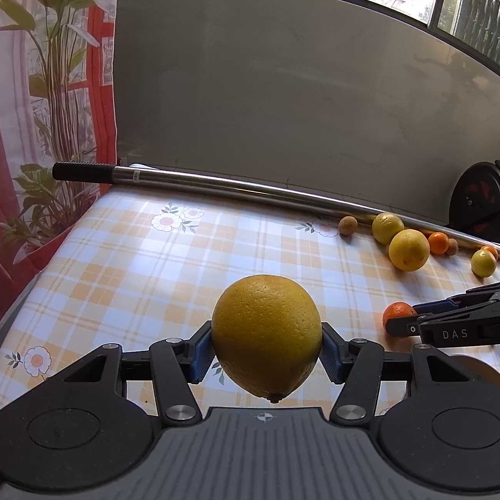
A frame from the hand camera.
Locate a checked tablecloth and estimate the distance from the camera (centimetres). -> (124, 268), 28.3 cm
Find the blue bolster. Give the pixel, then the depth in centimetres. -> blue bolster not visible
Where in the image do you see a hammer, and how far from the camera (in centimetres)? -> no hammer in view
